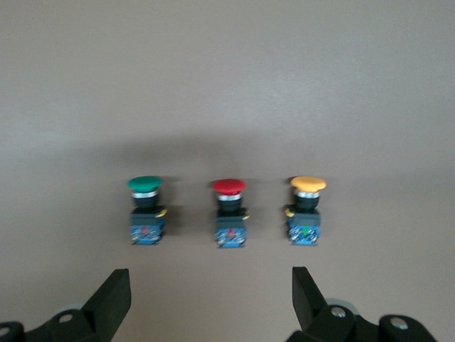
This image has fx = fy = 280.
**Suppose each object is pasted where the other one was. Is the yellow button located at (306, 184) now to the right or left of the red button located at (226, 187)?**
left

**Looking at a see-through print of this image from behind, is the green button located at (144, 184) to the right or left of the red button located at (226, 187)?**
right

**Would at least one of these be false in the camera view: 'the green button located at (144, 184) is left of the gripper', 'the gripper is right of the green button located at (144, 184)'?**
no

**From the camera's view, to sweep the yellow button located at (306, 184) away from the gripper, do you sweep to the right?**
yes

